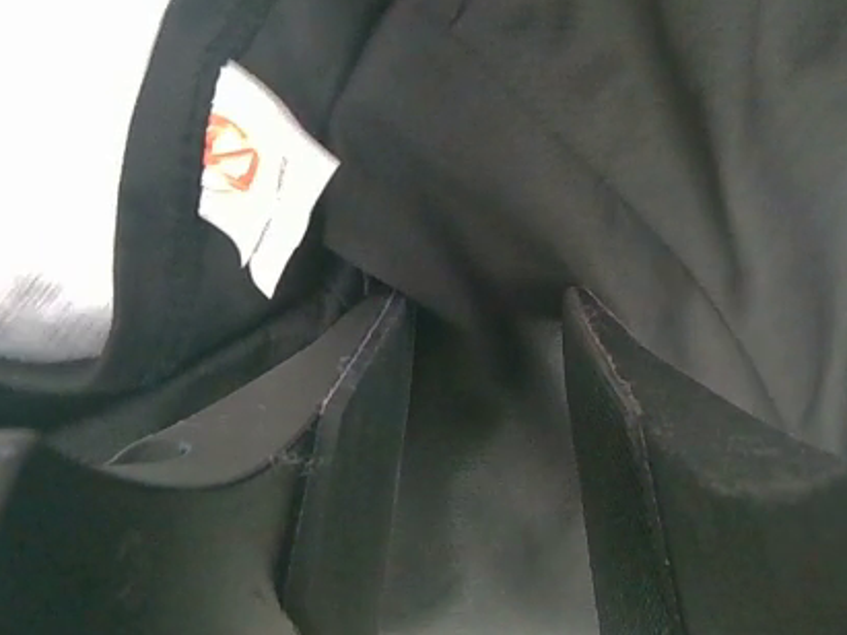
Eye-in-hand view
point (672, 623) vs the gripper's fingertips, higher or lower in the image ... lower
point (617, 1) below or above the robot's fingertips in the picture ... above
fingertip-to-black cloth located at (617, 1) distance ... 6 centimeters
